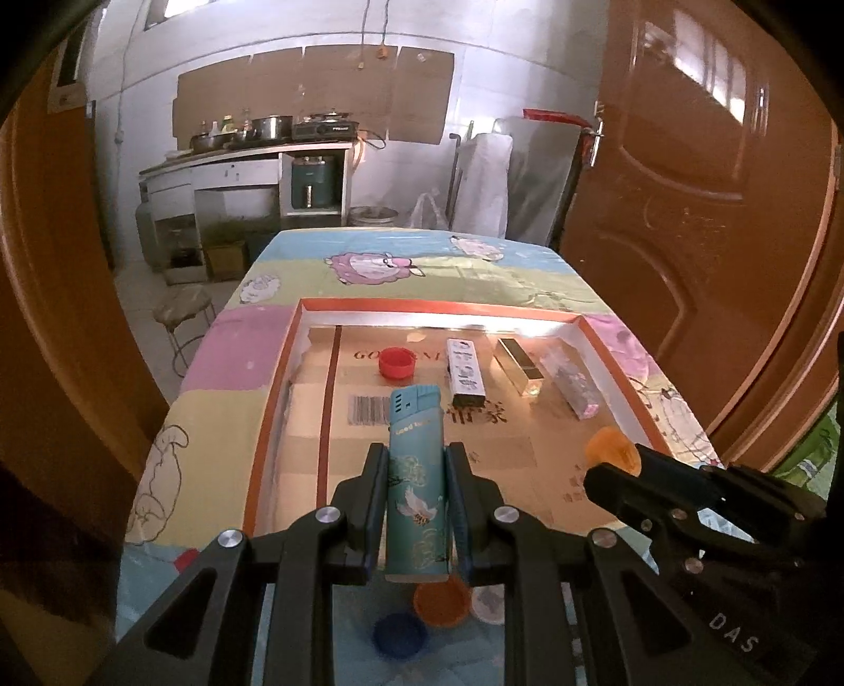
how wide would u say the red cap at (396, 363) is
I'd say 28 mm.

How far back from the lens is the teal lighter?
105 mm, roughly.

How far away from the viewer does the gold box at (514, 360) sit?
That's 271 mm.

